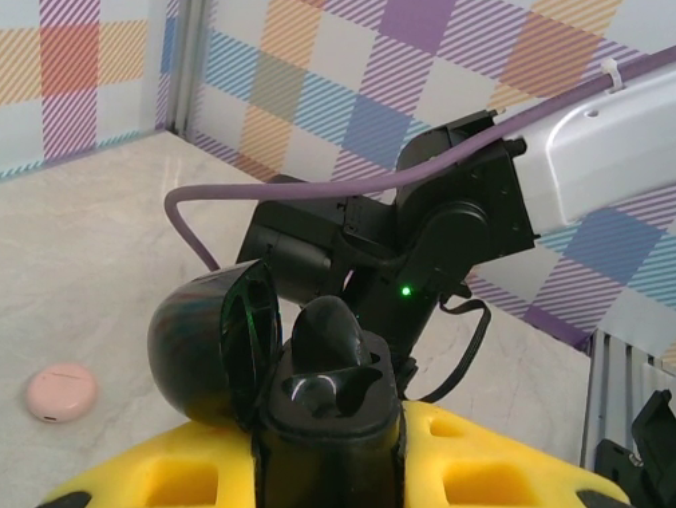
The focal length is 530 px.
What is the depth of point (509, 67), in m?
0.656
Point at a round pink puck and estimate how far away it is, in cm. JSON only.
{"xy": [60, 392], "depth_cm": 40.3}
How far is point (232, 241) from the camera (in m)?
0.659
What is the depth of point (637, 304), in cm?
68.8
